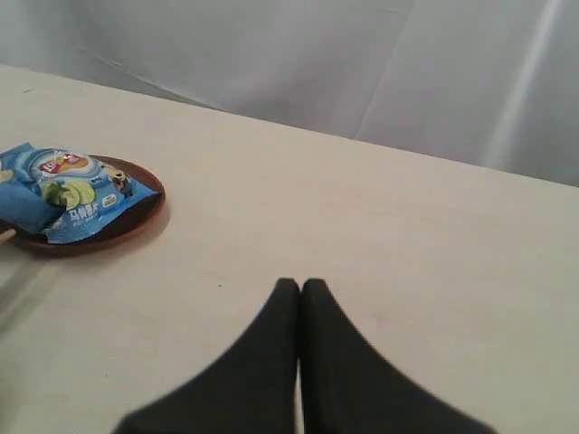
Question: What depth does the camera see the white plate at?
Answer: This image doesn't seem to have a white plate in it.

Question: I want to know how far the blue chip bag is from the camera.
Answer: Estimated at 34.8 centimetres.

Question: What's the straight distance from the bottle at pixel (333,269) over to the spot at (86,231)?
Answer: There isn't a bottle in this view.

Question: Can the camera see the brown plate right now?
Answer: yes

